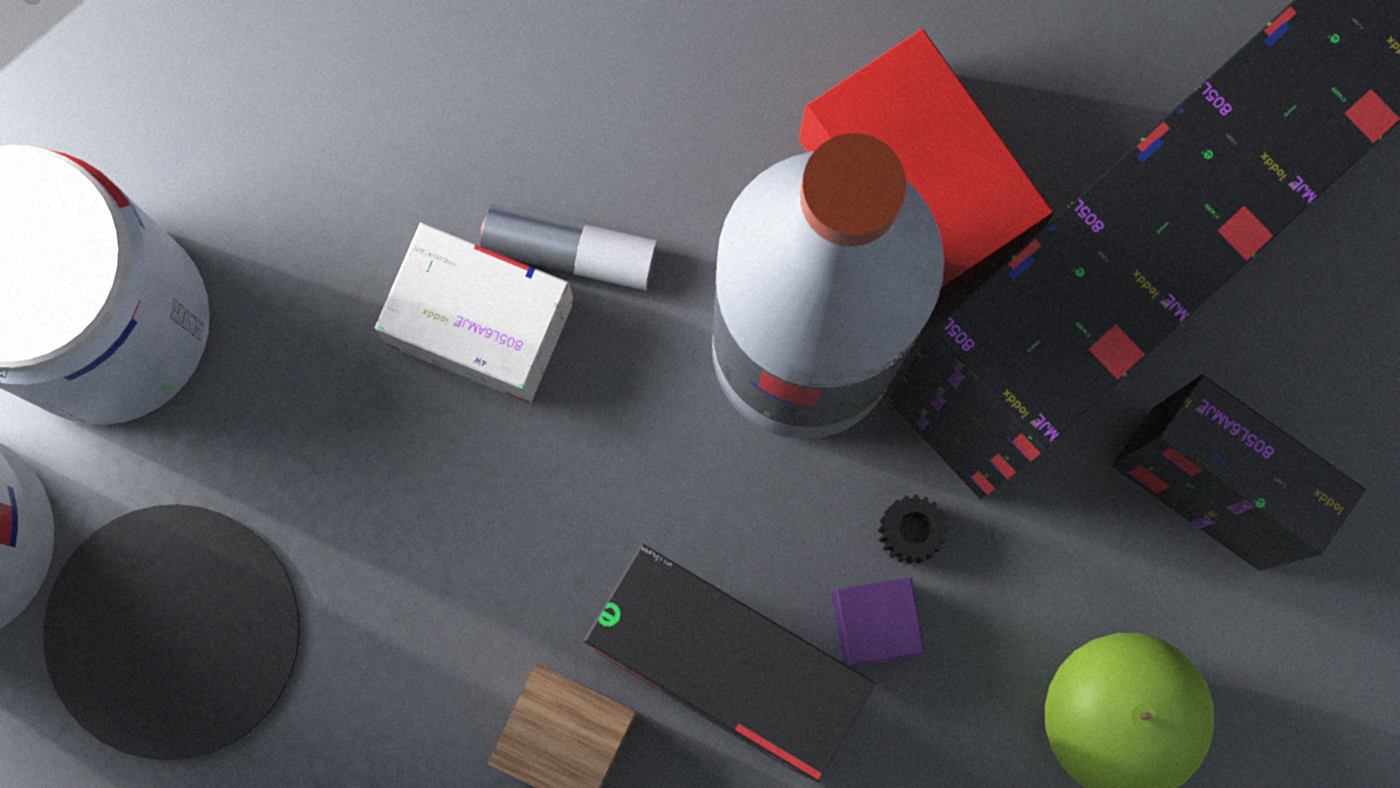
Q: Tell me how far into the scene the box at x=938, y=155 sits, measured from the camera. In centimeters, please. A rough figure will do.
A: The camera is separated from the box at x=938, y=155 by 94 cm.
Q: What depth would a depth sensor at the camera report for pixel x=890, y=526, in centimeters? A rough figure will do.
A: In camera coordinates, pixel x=890, y=526 has a depth of 95 cm.
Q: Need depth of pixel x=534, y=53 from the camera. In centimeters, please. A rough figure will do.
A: Pixel x=534, y=53 is at a depth of 100 cm.
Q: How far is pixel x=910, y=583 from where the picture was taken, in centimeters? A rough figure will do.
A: Pixel x=910, y=583 has a depth from the camera of 94 cm.
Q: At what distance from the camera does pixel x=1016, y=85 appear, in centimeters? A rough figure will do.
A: The distance between the camera and pixel x=1016, y=85 comes out to 100 cm.
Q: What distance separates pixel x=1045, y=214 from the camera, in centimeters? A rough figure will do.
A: Seen from the camera, pixel x=1045, y=214 lies at a depth of 94 cm.
